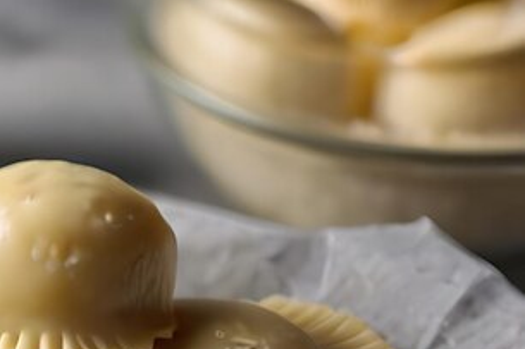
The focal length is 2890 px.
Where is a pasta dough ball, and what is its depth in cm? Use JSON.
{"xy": [259, 48], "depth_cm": 62.9}
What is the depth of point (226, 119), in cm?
63.6
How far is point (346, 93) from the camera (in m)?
0.627
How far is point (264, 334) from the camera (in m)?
0.538
